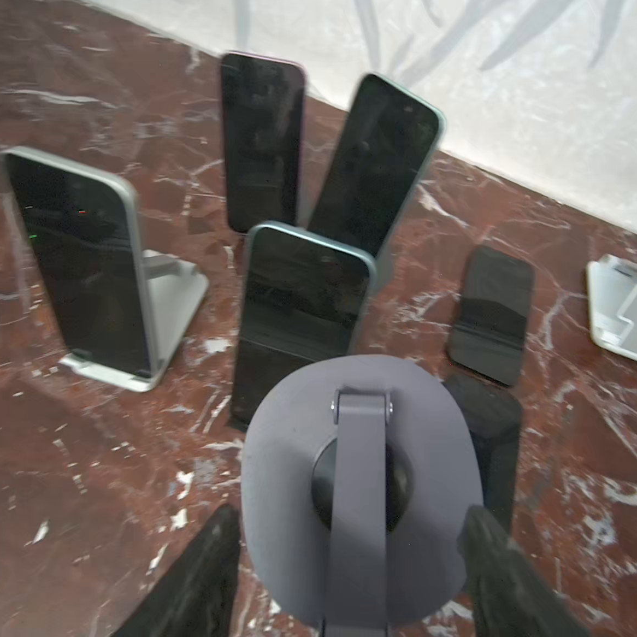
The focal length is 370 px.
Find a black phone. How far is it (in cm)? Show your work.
Position in the image: (489, 330)
Opposite edges: (459, 306), (527, 323)
Size in the image = √((527 - 459)² + (323 - 306)²) = 70 px
Actual size ≈ 7.1 cm
Distance from the camera = focal length · actual size / size in the image = 370 · 7.1 / 70 = 37.5 cm
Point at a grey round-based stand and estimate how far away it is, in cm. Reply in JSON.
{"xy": [354, 578], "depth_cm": 8.3}
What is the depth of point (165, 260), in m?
0.311
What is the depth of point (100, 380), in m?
0.288
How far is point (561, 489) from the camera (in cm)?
30.6
